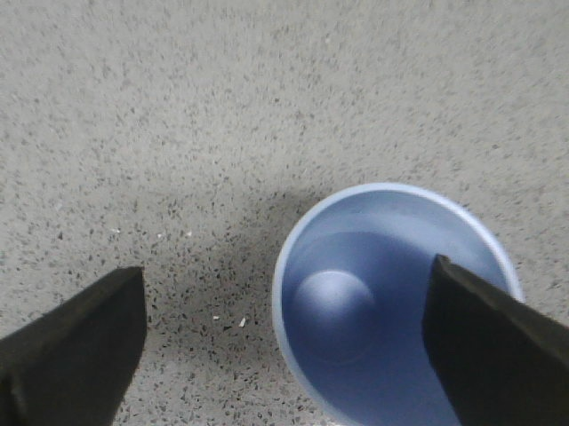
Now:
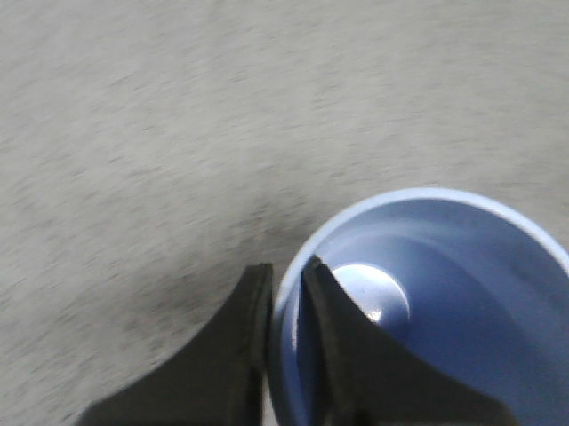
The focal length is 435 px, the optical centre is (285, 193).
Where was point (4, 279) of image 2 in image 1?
[174, 193]
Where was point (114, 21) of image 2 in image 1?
out of view
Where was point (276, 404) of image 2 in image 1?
on the gripper
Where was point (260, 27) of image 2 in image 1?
out of view
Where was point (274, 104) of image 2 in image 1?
[440, 67]
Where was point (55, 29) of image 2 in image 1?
out of view
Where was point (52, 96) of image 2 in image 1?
[229, 30]
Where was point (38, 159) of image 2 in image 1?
[212, 87]
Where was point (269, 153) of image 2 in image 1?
[432, 115]
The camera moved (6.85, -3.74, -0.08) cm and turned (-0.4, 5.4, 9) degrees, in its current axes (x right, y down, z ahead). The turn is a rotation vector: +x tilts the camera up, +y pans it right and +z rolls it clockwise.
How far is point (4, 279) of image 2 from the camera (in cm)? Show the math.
Same point in image 1: (174, 193)
Lens distortion: small
Without the rotation = (174, 193) rotated by (0.4, -5.4, -9) degrees = (130, 211)
Parallax in x = 130 - 4 = 126 px
Pixels from centre = 130 - 285 = -155 px
Depth = (focal length * move right - pixels from centre * move ahead) / parallax = (435 * 6.85 - (-155) * (-0.08)) / 126 = (2979.75 - 12.4) / 126 = 2967.35 / 126 = 23.6 cm
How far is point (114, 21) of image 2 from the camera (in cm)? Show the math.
Same point in image 1: out of view, so can't triangulate
Depth by eye ≈ 30.3 cm
